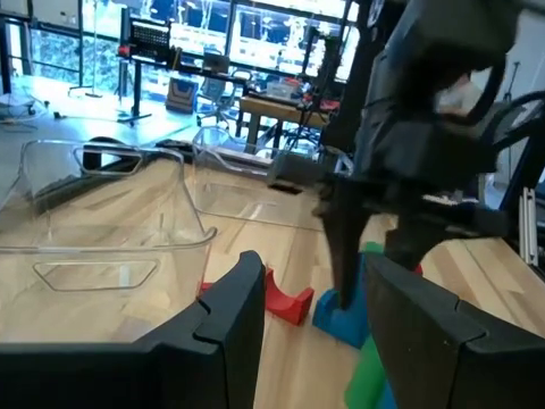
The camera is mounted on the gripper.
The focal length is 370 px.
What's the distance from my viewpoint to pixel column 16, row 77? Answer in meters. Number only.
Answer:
4.01
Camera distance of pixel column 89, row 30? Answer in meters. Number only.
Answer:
3.79
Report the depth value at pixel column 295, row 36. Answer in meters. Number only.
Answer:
3.23
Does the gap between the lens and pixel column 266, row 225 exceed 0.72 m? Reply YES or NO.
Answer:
NO
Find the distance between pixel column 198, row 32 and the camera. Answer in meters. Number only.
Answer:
3.37
